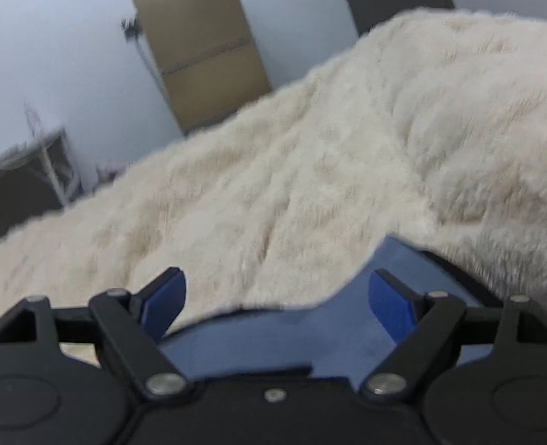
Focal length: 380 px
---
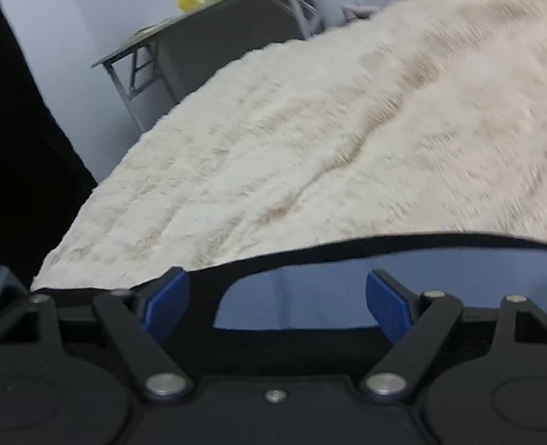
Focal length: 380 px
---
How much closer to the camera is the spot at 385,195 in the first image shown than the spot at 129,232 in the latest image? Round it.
4 inches
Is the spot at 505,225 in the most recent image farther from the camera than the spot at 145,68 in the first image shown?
No
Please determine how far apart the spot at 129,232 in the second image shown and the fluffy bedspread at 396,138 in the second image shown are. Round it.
About 13 inches
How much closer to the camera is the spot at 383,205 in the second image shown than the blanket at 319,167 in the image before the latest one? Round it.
6 inches
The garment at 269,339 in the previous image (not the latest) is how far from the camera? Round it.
About 10 inches
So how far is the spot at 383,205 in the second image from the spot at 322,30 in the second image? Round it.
About 58 inches
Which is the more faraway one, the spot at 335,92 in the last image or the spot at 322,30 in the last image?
The spot at 322,30 in the last image
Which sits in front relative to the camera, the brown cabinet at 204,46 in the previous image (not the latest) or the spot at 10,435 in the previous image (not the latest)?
The spot at 10,435 in the previous image (not the latest)
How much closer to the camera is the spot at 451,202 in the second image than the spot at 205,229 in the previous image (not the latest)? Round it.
8 inches
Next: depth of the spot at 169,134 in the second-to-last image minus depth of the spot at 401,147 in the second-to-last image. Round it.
About 47 inches
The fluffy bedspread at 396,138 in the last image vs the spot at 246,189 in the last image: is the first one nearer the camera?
Yes
